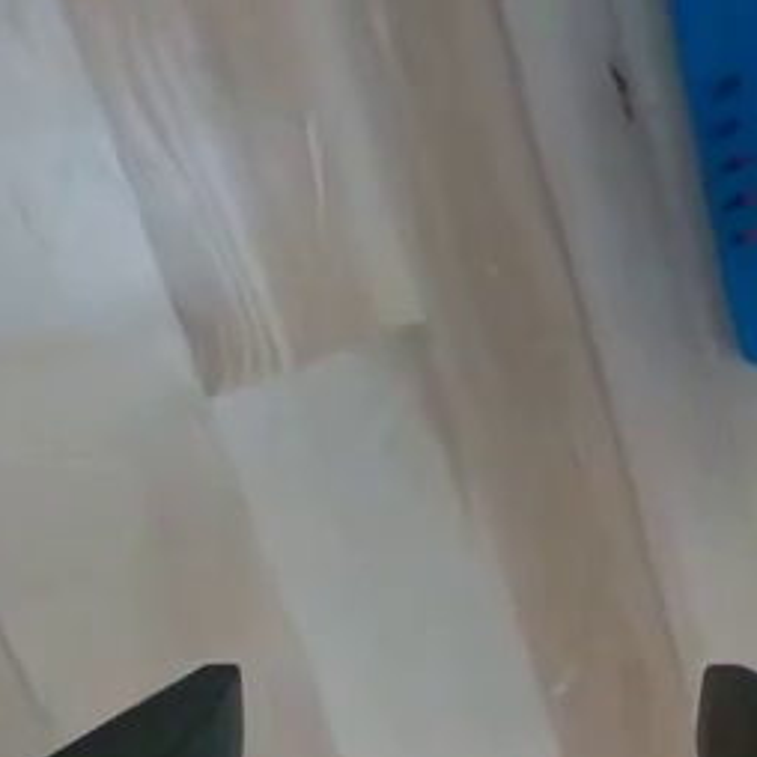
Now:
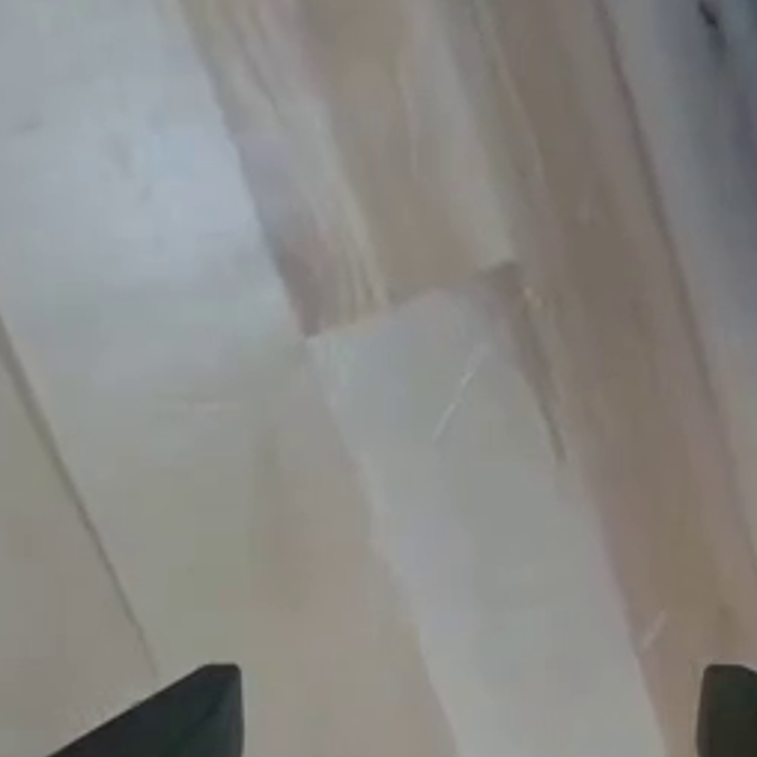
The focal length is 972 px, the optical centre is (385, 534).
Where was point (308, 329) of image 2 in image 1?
[211, 388]
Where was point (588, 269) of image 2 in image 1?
[497, 327]
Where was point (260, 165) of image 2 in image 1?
[164, 222]
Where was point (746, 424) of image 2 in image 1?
[654, 479]
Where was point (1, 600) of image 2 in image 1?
out of view
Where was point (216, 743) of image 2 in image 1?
on the gripper
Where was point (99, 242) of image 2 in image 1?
out of view
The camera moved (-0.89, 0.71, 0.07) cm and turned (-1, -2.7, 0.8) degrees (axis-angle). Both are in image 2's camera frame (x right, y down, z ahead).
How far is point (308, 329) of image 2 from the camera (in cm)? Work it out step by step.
Match in image 1: (211, 388)
Lens distortion: small
Without the rotation = (211, 388) rotated by (1, 2.7, -0.8) degrees = (255, 374)
Parallax in x = 255 − 308 = -53 px
Pixels from centre = 255 − 385 = -130 px
Depth = (focal length × move right − pixels from centre × move ahead) ÷ parallax = (972 × (-0.89) − (-130) × 0.07) ÷ (-53) = (-865.08 − (-9.1)) ÷ (-53) = -855.98 ÷ (-53) = 16.2 cm
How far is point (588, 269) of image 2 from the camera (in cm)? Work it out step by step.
Match in image 1: (497, 327)
Lens distortion: small
Without the rotation = (497, 327) rotated by (1, 2.7, -0.8) degrees = (541, 306)
Parallax in x = 541 − 588 = -47 px
Pixels from centre = 541 − 385 = 156 px
Depth = (focal length × move right − pixels from centre × move ahead) ÷ parallax = (972 × (-0.89) − 156 × 0.07) ÷ (-47) = (-865.08 − 10.92) ÷ (-47) = -876 ÷ (-47) = 18.6 cm
